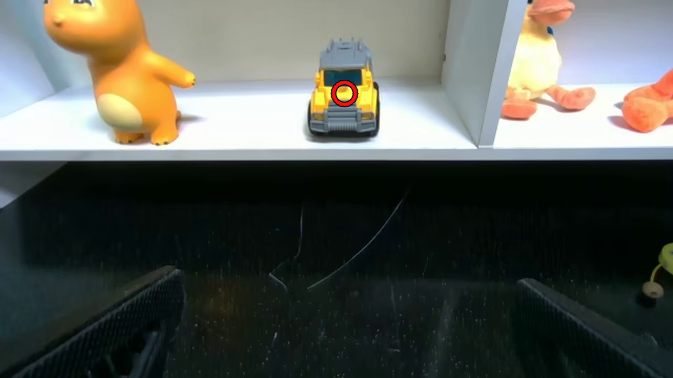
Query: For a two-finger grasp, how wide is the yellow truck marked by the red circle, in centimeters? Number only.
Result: 5.4
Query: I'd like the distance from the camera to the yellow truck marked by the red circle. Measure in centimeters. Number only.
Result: 27.7
